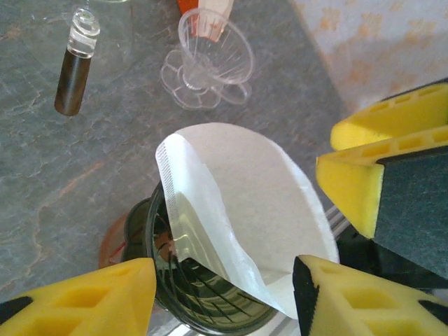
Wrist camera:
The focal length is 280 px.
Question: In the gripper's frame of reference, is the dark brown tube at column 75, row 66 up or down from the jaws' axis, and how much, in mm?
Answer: Move the gripper 49 millimetres up.

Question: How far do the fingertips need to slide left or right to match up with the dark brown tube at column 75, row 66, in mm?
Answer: About 129 millimetres left, I think.

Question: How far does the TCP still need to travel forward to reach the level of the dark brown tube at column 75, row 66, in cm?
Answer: Around 17.8 centimetres to go.

